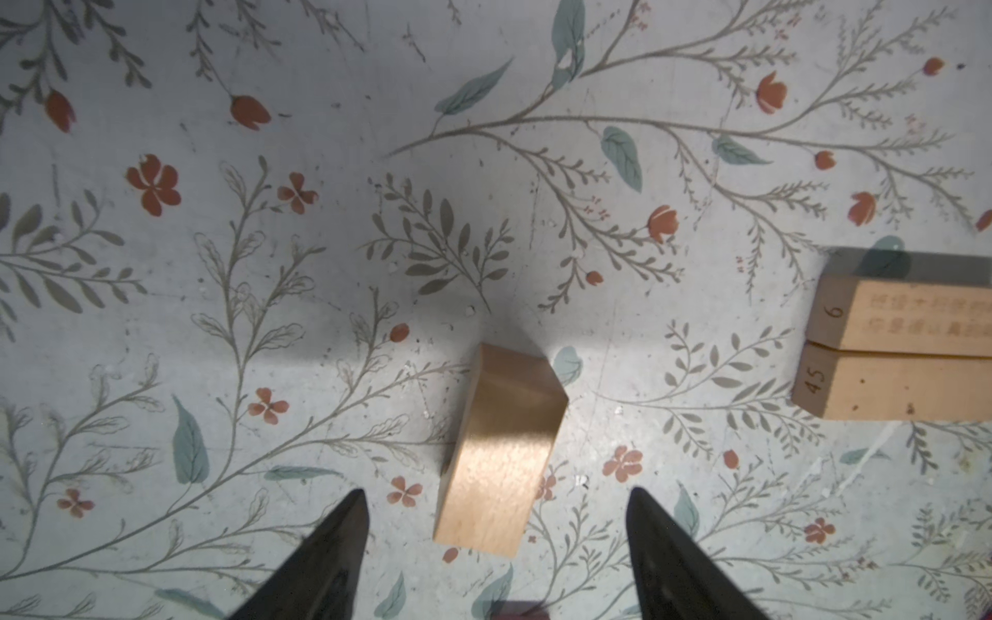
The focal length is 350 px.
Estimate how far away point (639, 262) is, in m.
0.131
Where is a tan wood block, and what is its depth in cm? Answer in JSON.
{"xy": [501, 451], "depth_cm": 11.2}
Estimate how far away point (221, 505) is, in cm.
14.2
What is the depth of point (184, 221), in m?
0.118
